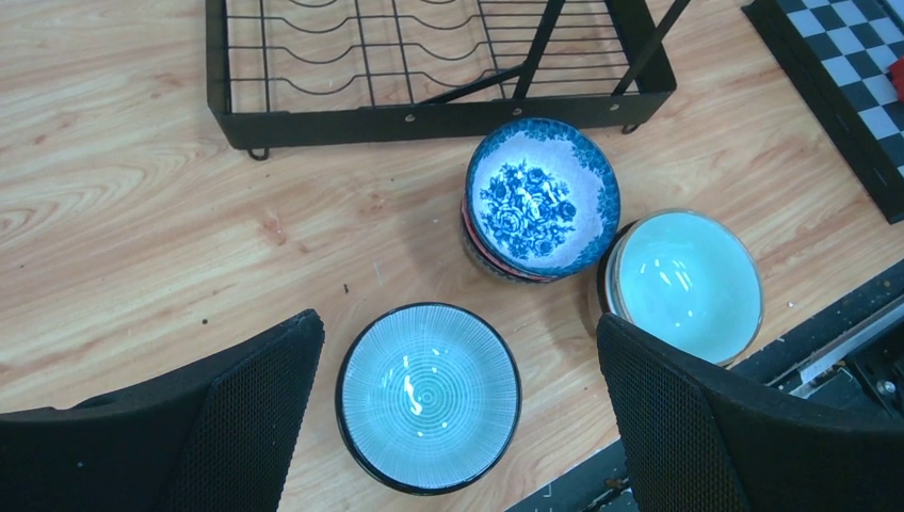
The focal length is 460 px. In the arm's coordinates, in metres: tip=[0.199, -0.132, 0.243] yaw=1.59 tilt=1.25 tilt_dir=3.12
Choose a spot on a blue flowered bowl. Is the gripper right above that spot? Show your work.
Blue flowered bowl: at (541, 189)
Spot straight below the gripper: (422, 383)
Offset right in the picture ≈ 0.089 m
Offset up in the picture ≈ 0.158 m
Picture right, in the arm's axes = (cos(yaw), sin(yaw)) = (cos(1.59), sin(1.59)) = (-0.019, 1.000)
Picture up, in the arm's axes = (-sin(yaw), cos(yaw)) = (-1.000, -0.019)
Move = offset right × picture right + offset up × picture up = 0.089 × (-0.019, 1.000) + 0.158 × (-1.000, -0.019) = (-0.160, 0.086) m
Target = tip + move = (0.199, -0.132) + (-0.160, 0.086) = (0.039, -0.046) m
Distance to move = √((-0.160)² + 0.086²) = 0.182 m
Lined up (within 0.02 m)? 0.182 ≥ 0.02, so no
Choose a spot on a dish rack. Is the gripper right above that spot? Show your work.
Dish rack: at (337, 72)
Spot straight below the gripper: (422, 383)
Offset right in the picture ≈ -0.098 m
Offset up in the picture ≈ 0.300 m
Picture right, in the arm's axes = (cos(yaw), sin(yaw)) = (cos(1.59), sin(1.59)) = (-0.019, 1.000)
Picture up, in the arm's axes = (-sin(yaw), cos(yaw)) = (-1.000, -0.019)
Move = offset right × picture right + offset up × picture up = -0.098 × (-0.019, 1.000) + 0.300 × (-1.000, -0.019) = (-0.298, -0.104) m
Target = tip + move = (0.199, -0.132) + (-0.298, -0.104) = (-0.099, -0.236) m
Distance to move = √((-0.298)² + (-0.104)²) = 0.316 m
Lined up (within 0.02 m)? 0.316 ≥ 0.02, so no
